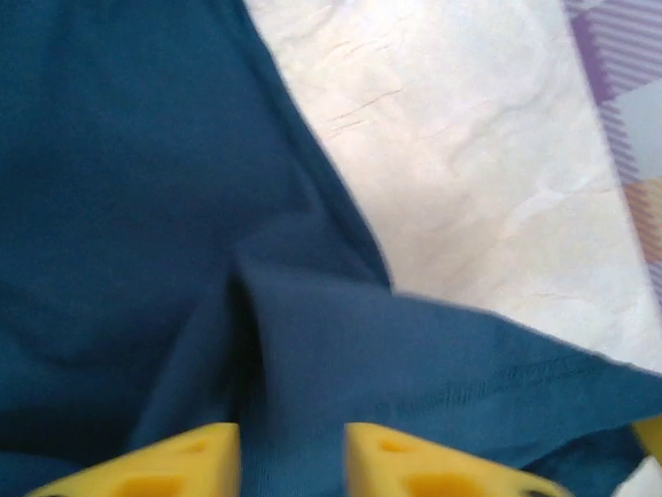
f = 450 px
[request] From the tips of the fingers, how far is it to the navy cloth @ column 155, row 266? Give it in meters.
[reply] 0.115 m
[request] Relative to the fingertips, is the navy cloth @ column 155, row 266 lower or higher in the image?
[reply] higher
